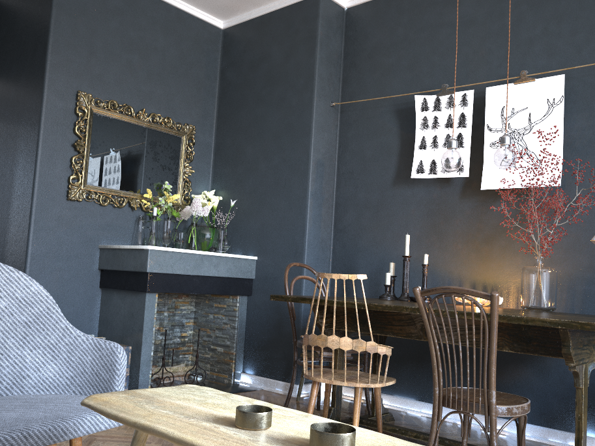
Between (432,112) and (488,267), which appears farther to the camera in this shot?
(432,112)

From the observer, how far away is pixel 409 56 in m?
4.12

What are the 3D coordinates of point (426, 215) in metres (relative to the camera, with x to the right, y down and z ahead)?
(0.86, -0.05, 3.88)

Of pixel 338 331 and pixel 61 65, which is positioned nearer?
pixel 338 331

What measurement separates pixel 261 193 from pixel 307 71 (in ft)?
3.22

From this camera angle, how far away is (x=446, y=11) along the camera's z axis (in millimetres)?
3969

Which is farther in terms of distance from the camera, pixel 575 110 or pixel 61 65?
pixel 61 65

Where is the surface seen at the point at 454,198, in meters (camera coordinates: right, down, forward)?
(1.01, -0.16, 3.76)

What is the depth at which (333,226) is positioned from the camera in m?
4.38

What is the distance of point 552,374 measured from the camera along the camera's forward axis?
3.25m

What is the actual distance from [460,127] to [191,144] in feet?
7.07

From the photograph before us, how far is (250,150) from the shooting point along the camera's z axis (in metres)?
4.64

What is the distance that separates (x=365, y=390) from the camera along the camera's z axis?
3.39m

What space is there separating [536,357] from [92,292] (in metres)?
2.93

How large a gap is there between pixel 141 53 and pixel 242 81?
837 mm

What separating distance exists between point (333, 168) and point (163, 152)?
4.40 feet

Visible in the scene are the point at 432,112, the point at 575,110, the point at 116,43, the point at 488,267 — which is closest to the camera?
the point at 575,110

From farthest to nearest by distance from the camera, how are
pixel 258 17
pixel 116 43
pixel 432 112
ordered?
pixel 258 17
pixel 116 43
pixel 432 112

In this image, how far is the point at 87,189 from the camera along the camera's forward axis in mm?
4009

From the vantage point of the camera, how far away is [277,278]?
4.29 m

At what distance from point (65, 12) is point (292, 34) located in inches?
64.6

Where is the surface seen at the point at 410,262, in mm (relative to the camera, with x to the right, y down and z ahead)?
(765, 269, 3917)

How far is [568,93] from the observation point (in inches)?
133
